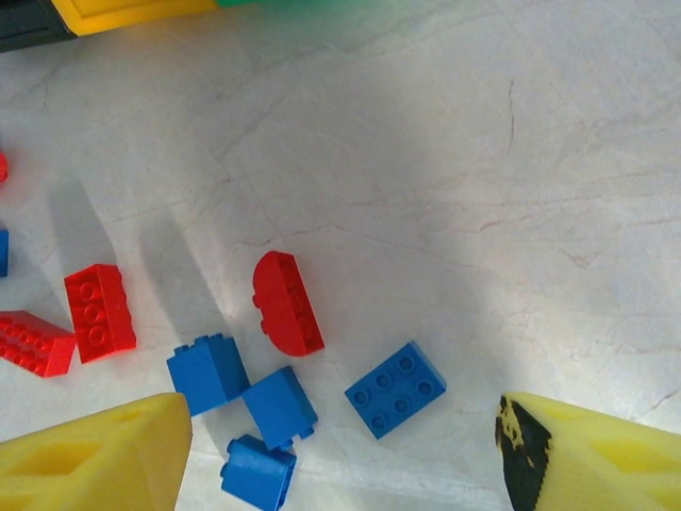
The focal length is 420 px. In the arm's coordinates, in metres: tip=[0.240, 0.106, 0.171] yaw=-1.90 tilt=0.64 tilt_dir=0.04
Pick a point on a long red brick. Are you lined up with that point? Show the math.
Long red brick: at (33, 343)
Going straight down, the gripper lands at: (409, 354)
Offset right in the picture ≈ -0.273 m
Offset up in the picture ≈ 0.002 m
Picture right, in the arm's axes = (cos(yaw), sin(yaw)) = (cos(-1.90), sin(-1.90)) = (-0.323, -0.946)
Picture up, in the arm's axes = (-sin(yaw), cos(yaw)) = (0.946, -0.323)
Move = offset right × picture right + offset up × picture up = -0.273 × (-0.323, -0.946) + 0.002 × (0.946, -0.323) = (0.090, 0.258) m
Target = tip + move = (0.240, 0.106) + (0.090, 0.258) = (0.330, 0.364) m
Distance to move = √(0.090² + 0.258²) = 0.273 m
Lined up (within 0.02 m)? 0.273 ≥ 0.02, so no
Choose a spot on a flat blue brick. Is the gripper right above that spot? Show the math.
Flat blue brick: at (396, 389)
Going straight down, the gripper lands at: (409, 354)
Offset right in the picture ≈ -0.007 m
Offset up in the picture ≈ -0.018 m
Picture right, in the arm's axes = (cos(yaw), sin(yaw)) = (cos(-1.90), sin(-1.90)) = (-0.323, -0.946)
Picture up, in the arm's axes = (-sin(yaw), cos(yaw)) = (0.946, -0.323)
Move = offset right × picture right + offset up × picture up = -0.007 × (-0.323, -0.946) + (-0.018) × (0.946, -0.323) = (-0.015, 0.012) m
Target = tip + move = (0.240, 0.106) + (-0.015, 0.012) = (0.225, 0.118) m
Distance to move = √((-0.015)² + 0.012²) = 0.019 m
Lined up (within 0.02 m)? 0.019 < 0.02, so yes
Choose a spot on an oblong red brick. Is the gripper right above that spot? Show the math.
Oblong red brick: at (99, 312)
Going straight down, the gripper lands at: (409, 354)
Offset right in the picture ≈ -0.212 m
Offset up in the picture ≈ 0.024 m
Picture right, in the arm's axes = (cos(yaw), sin(yaw)) = (cos(-1.90), sin(-1.90)) = (-0.323, -0.946)
Picture up, in the arm's axes = (-sin(yaw), cos(yaw)) = (0.946, -0.323)
Move = offset right × picture right + offset up × picture up = -0.212 × (-0.323, -0.946) + 0.024 × (0.946, -0.323) = (0.091, 0.193) m
Target = tip + move = (0.240, 0.106) + (0.091, 0.193) = (0.331, 0.299) m
Distance to move = √(0.091² + 0.193²) = 0.213 m
Lined up (within 0.02 m)? 0.213 ≥ 0.02, so no
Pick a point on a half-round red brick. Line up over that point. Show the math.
Half-round red brick: at (287, 305)
Going straight down, the gripper lands at: (409, 354)
Offset right in the picture ≈ -0.066 m
Offset up in the picture ≈ 0.027 m
Picture right, in the arm's axes = (cos(yaw), sin(yaw)) = (cos(-1.90), sin(-1.90)) = (-0.323, -0.946)
Picture up, in the arm's axes = (-sin(yaw), cos(yaw)) = (0.946, -0.323)
Move = offset right × picture right + offset up × picture up = -0.066 × (-0.323, -0.946) + 0.027 × (0.946, -0.323) = (0.047, 0.054) m
Target = tip + move = (0.240, 0.106) + (0.047, 0.054) = (0.287, 0.160) m
Distance to move = √(0.047² + 0.054²) = 0.072 m
Lined up to begin with (within 0.02 m)? 0.072 ≥ 0.02, so no
